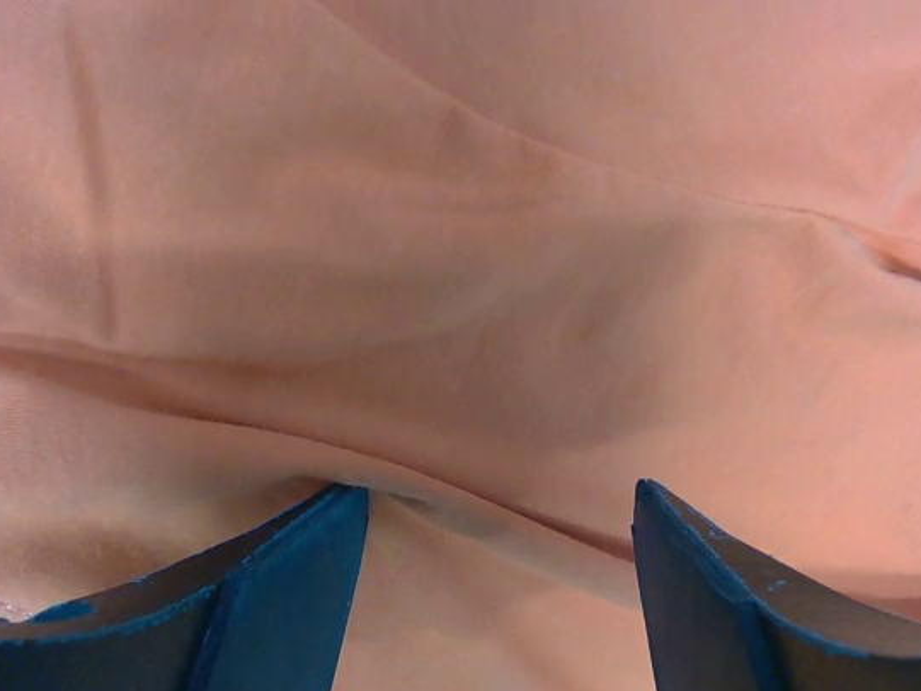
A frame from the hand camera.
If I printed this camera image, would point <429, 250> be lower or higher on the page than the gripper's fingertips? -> Higher.
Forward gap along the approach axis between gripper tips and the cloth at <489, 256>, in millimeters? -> Approximately 28 mm.
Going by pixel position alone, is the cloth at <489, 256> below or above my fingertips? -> Above.
